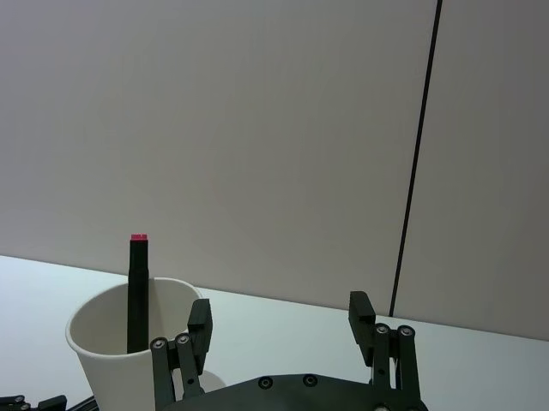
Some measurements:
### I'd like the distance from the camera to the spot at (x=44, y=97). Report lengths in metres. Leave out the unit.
0.426

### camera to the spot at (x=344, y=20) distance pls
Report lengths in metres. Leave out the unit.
0.311

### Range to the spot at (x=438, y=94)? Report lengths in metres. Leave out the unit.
0.311

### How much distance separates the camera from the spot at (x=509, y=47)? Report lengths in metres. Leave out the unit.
0.285

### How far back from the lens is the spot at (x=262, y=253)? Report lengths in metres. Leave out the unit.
0.422

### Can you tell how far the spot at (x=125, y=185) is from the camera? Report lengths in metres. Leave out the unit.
0.441

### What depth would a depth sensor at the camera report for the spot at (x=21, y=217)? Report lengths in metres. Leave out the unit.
0.511

